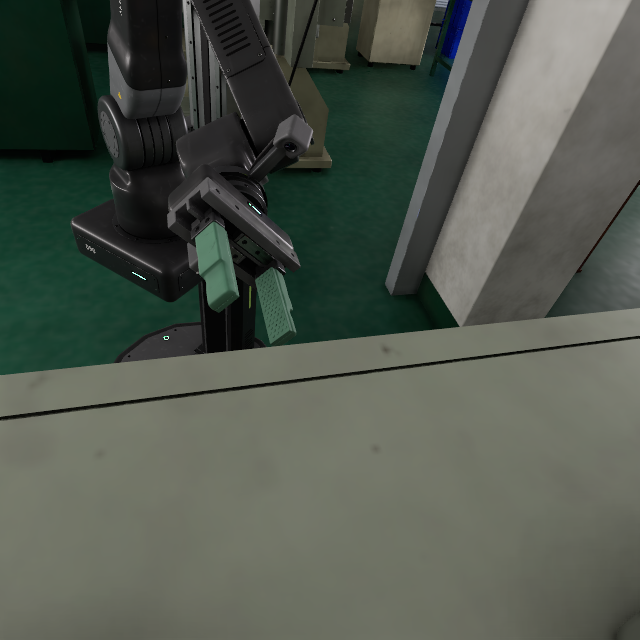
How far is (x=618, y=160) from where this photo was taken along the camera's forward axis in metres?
1.43

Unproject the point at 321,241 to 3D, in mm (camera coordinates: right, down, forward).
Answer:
(8, -424, 2425)

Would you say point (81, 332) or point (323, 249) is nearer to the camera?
point (81, 332)

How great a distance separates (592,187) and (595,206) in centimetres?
9.8

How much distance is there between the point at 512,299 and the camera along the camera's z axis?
1.82 metres

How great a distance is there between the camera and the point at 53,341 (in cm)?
172.7

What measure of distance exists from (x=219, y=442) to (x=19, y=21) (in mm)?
2790

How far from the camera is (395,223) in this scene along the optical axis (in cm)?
265.3

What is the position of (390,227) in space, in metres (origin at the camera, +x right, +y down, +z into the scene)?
(0.411, -0.539, 2.615)

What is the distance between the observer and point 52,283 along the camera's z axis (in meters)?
1.94

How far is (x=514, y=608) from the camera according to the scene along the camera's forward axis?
0.474ft

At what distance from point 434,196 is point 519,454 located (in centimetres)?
176.3

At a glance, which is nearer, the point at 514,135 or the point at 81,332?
the point at 514,135

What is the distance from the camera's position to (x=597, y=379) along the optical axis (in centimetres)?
22.2

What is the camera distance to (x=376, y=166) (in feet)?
10.32

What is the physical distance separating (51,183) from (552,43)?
2.45m

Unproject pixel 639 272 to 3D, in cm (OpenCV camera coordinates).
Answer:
(187.4, -27.9, 263.2)

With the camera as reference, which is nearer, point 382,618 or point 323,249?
point 382,618

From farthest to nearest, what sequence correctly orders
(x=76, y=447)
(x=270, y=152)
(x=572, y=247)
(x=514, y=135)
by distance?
(x=572, y=247)
(x=514, y=135)
(x=270, y=152)
(x=76, y=447)

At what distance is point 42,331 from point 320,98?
194.7 centimetres

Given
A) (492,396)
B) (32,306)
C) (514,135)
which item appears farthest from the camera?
(32,306)

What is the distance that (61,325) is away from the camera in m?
1.79

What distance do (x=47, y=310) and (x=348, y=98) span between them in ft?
10.61
